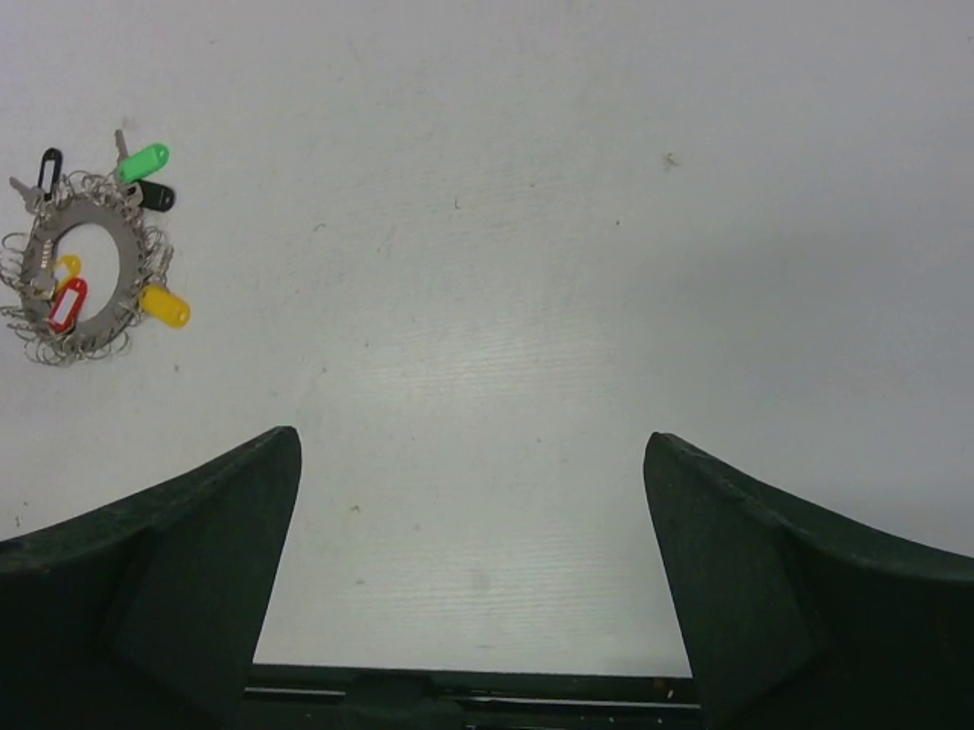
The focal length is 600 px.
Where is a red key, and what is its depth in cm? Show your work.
Location: (63, 318)
Edge pixels: (56, 332), (78, 278)
Apparent span = sqrt((78 - 56)^2 + (332 - 278)^2) = 58 px
True span: about 4.9 cm
Distance from the camera = focal length * true span / apparent span = 600 * 4.9 / 58 = 50.7 cm
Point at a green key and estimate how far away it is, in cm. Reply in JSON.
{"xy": [146, 160], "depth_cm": 49.4}
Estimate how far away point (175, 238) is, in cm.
48.4
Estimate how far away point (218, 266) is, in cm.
46.9
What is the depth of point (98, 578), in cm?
7.0
